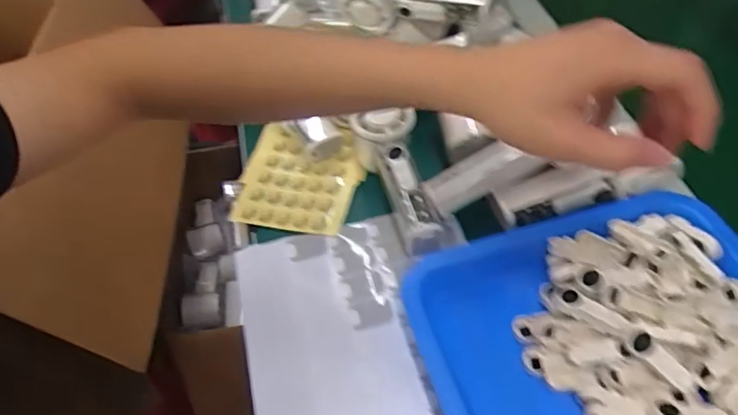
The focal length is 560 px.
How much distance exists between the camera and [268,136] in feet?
1.91

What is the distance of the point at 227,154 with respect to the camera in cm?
109.6

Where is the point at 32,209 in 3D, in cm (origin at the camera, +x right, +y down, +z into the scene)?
(-25.7, 0.2, 42.8)

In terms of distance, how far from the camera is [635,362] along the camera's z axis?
389mm

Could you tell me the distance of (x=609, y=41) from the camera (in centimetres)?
26.9

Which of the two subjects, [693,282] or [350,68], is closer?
[350,68]

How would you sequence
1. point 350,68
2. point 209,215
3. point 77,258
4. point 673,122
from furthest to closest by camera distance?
1. point 209,215
2. point 77,258
3. point 350,68
4. point 673,122

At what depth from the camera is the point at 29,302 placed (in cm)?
44.5

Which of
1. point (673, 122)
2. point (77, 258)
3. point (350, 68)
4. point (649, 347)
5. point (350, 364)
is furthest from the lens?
point (77, 258)

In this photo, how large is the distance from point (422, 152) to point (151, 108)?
288 millimetres

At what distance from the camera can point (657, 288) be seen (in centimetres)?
41.2

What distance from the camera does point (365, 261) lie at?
1.584 ft

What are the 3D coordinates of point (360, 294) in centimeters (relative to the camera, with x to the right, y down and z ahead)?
(-0.7, 7.1, 45.9)

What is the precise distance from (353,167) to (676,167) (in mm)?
285

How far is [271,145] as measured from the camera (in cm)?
58.1

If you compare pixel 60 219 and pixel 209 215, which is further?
pixel 209 215

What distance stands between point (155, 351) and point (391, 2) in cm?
73.6

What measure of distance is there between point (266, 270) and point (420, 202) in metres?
0.14

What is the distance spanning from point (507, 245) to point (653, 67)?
200 millimetres

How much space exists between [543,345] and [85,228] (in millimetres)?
378

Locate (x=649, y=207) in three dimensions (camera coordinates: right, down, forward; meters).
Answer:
(0.231, 0.000, 0.461)

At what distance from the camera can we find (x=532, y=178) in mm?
480

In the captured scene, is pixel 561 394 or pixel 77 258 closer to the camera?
pixel 561 394
